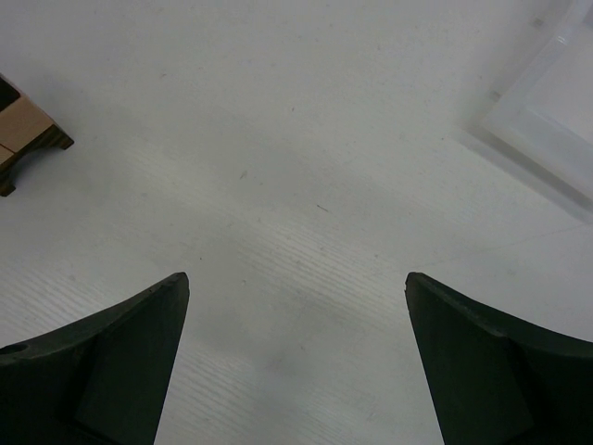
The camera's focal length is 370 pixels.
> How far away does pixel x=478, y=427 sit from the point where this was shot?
9.0 cm
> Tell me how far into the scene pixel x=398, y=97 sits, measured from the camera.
28.9 cm
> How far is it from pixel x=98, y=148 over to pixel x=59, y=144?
2.4 cm
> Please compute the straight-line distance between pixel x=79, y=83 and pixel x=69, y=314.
16.4 cm
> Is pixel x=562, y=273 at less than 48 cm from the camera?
Yes
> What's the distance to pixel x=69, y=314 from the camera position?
22.9 cm
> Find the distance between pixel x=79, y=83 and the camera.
26.1 cm
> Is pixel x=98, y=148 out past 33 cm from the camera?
No
